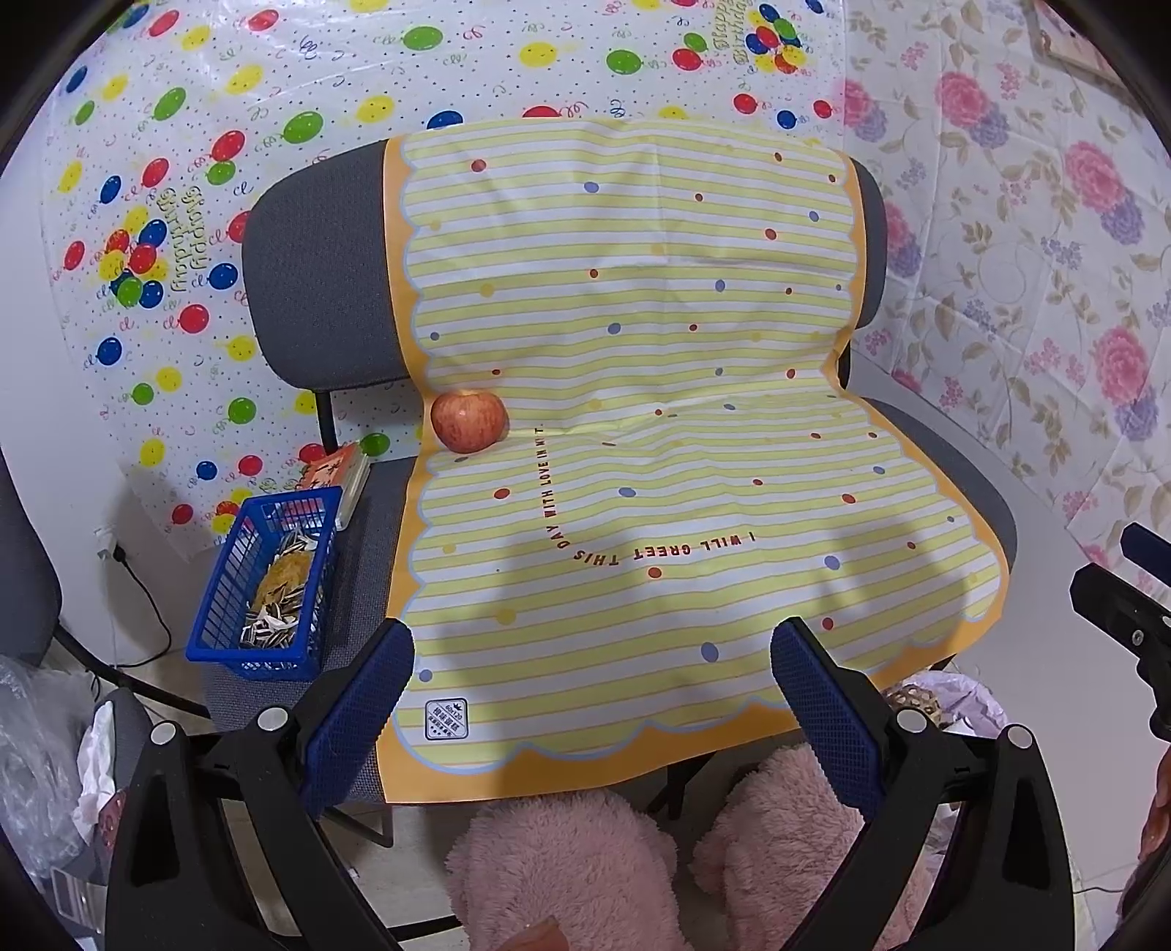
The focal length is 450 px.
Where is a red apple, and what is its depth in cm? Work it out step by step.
Pixel: (469, 421)
Opposite edges: (469, 392), (469, 453)
Apparent size = 453 - 392 = 61 px
Actual size ≈ 6.5 cm
Distance = focal length · actual size / apparent size = 450 · 6.5 / 61 = 48.0 cm
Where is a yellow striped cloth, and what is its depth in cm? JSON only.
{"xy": [652, 292], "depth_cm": 44.8}
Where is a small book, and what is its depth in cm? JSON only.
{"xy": [348, 467], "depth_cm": 41.5}
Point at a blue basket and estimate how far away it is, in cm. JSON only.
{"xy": [266, 519], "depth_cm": 33.6}
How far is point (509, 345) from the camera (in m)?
0.455
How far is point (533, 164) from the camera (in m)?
0.357
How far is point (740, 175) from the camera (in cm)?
40.3
